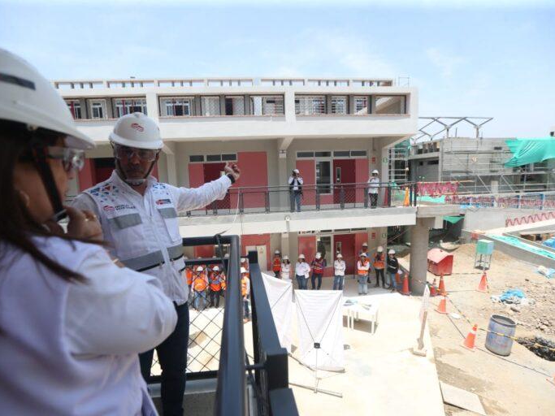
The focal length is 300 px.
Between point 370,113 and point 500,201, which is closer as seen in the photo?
point 370,113

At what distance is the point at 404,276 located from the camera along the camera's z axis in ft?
41.6

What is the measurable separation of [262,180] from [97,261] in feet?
40.5

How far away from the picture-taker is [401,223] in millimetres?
11131

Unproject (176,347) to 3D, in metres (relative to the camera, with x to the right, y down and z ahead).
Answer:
(-0.66, 0.91, 1.93)

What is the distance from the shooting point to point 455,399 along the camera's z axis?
275 inches

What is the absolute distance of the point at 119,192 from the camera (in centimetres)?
169

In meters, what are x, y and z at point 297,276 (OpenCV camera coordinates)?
(0.77, 2.75, 11.89)

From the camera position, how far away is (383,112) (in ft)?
47.1

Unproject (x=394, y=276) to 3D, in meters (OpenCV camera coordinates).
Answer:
(4.95, 2.90, 12.66)

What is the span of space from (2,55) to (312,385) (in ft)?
26.3

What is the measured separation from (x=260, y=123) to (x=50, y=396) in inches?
439

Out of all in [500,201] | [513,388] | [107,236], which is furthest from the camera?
[500,201]

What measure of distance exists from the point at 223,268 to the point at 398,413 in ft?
20.8

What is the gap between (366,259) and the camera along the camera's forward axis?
39.6 ft

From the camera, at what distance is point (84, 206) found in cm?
160

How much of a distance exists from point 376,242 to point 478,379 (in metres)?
7.07

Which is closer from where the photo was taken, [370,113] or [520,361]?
[520,361]

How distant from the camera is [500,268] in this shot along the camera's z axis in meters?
16.3

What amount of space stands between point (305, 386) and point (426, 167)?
82.7 ft

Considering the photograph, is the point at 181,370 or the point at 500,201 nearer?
the point at 181,370

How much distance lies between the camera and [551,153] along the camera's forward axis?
2494cm

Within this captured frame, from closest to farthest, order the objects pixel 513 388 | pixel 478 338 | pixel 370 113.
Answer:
pixel 513 388
pixel 478 338
pixel 370 113
